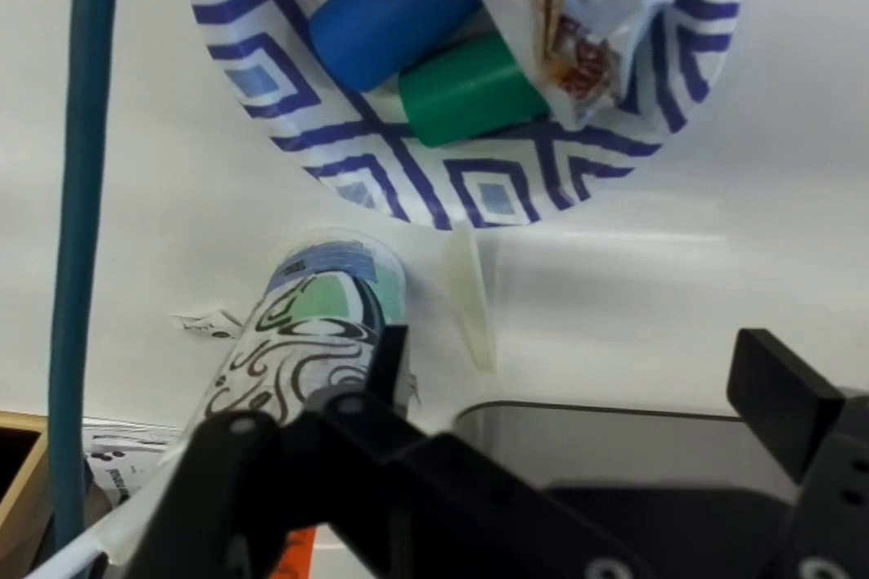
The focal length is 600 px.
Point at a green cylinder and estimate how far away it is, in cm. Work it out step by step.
Pixel: (471, 92)
Edges: (447, 52), (486, 133)
Apparent size = sqrt((486 - 447)^2 + (133 - 52)^2) = 90 px
True size ≈ 2.9 cm
Depth = focal length * true size / apparent size = 600 * 2.9 / 90 = 19.3 cm
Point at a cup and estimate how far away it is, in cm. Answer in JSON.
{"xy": [312, 317], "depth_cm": 22.6}
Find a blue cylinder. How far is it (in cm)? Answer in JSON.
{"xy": [385, 31], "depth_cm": 17.7}
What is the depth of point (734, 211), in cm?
24.8
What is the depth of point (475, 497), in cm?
8.4
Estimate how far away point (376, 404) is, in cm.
11.7
